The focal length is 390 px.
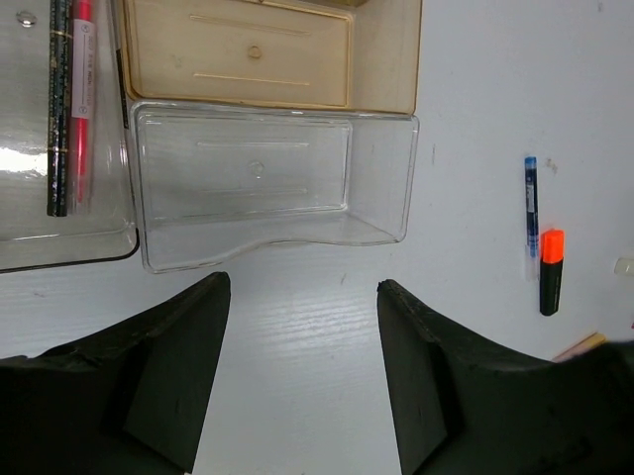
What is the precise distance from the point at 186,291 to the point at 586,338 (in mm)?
604

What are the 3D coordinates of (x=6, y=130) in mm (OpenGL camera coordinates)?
(-160, 57, -198)

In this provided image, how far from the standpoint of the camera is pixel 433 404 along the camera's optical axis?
0.075 m

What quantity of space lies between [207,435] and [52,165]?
0.705 ft

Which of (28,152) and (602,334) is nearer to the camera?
(28,152)

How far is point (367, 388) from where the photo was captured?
35.9 centimetres

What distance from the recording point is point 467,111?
0.344 meters

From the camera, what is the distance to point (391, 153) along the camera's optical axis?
256 millimetres

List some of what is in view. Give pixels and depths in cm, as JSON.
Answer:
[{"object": "pink-red pen", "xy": [81, 98], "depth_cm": 20.6}, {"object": "organiser tray", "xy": [406, 175], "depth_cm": 24.7}, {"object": "dark pencil", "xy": [59, 110], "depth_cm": 20.2}]

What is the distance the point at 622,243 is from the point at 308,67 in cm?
51.8

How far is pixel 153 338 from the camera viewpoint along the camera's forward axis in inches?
3.30

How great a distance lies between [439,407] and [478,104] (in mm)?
341

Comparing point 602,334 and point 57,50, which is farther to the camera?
point 602,334

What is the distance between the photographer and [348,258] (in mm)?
318

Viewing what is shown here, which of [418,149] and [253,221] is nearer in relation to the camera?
[253,221]

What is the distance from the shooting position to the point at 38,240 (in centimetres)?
21.5

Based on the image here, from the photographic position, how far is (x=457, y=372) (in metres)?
0.063

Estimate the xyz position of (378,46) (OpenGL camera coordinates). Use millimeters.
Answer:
(41, 129, -254)
